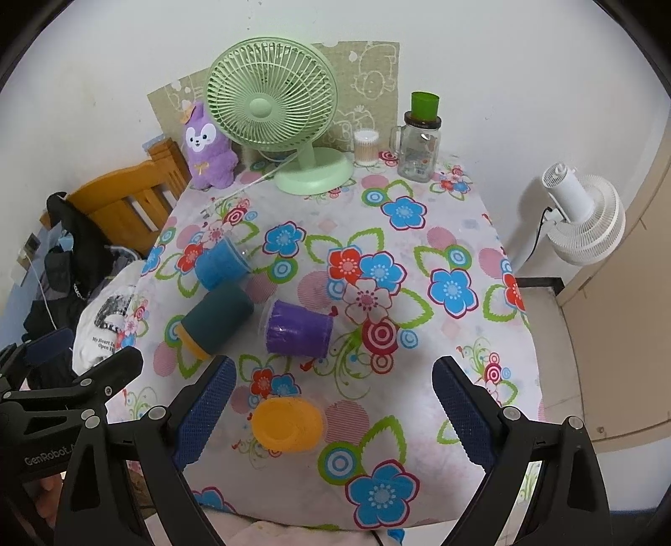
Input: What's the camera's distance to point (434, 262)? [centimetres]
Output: Roughly 38.6 centimetres from the viewpoint.
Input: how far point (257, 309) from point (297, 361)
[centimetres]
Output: approx 10.3 centimetres
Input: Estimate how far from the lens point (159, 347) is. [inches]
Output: The camera is 13.8 inches from point (159, 347).
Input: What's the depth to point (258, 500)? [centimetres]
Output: Approximately 23.0 centimetres.
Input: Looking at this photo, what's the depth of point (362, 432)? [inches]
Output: Its depth is about 10.7 inches.
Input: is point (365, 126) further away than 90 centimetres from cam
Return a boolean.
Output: false
